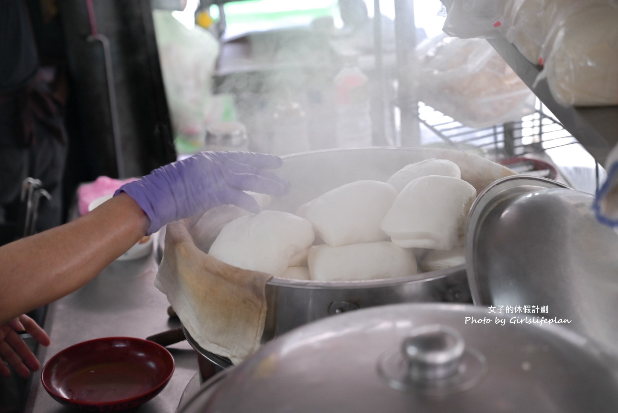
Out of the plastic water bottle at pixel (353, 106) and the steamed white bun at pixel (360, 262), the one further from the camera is the plastic water bottle.
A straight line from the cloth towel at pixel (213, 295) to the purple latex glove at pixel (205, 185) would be 204 mm long.
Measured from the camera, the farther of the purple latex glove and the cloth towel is the purple latex glove.
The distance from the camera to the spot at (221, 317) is 811 mm.
